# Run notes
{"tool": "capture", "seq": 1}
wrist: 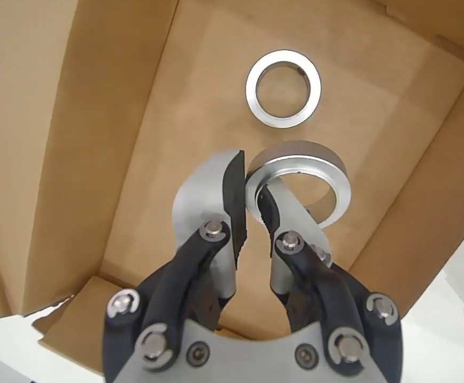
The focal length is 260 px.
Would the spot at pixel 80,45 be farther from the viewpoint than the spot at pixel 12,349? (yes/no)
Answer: No.
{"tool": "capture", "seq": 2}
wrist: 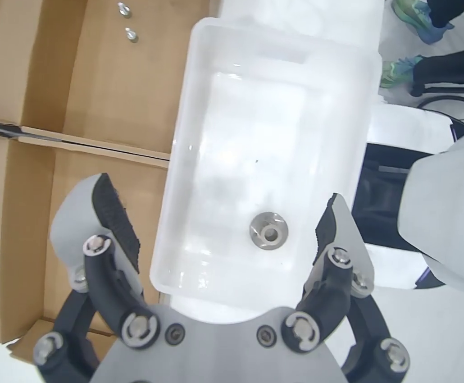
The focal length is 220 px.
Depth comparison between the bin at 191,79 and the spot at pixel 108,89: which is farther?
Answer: The spot at pixel 108,89.
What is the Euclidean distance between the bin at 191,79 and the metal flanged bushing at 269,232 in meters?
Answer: 0.218m.
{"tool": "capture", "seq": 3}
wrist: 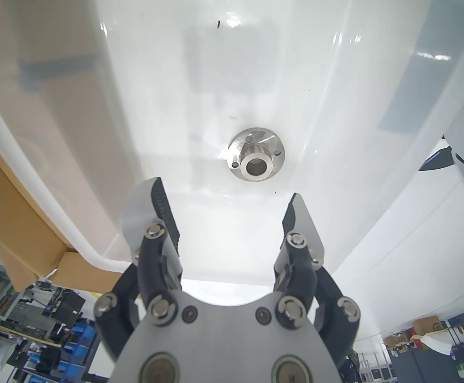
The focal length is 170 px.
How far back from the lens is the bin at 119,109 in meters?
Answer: 0.149m.
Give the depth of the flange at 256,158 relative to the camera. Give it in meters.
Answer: 0.157m.
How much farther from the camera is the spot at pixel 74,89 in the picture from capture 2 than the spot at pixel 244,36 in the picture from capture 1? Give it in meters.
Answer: 0.136m.
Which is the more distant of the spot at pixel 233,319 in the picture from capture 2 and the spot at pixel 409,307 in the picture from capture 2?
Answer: The spot at pixel 409,307 in the picture from capture 2.
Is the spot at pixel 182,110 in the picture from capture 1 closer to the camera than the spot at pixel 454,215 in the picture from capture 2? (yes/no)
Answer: Yes.
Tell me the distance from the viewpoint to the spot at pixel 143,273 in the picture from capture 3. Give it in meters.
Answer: 0.070m.
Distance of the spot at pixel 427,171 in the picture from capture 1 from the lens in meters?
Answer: 0.162m.
